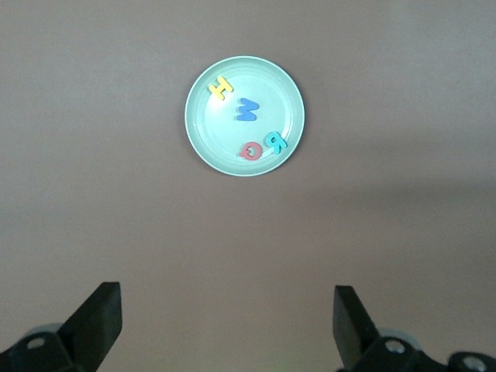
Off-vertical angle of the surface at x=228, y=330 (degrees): 90
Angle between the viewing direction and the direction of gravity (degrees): 13
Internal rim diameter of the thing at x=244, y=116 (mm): 187
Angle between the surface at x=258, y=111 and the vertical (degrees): 88
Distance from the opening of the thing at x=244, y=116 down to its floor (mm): 18
